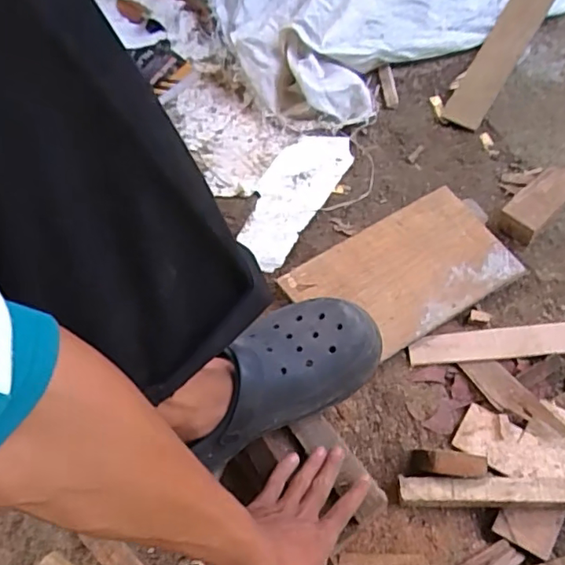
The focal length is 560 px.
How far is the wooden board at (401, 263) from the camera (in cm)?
72.0
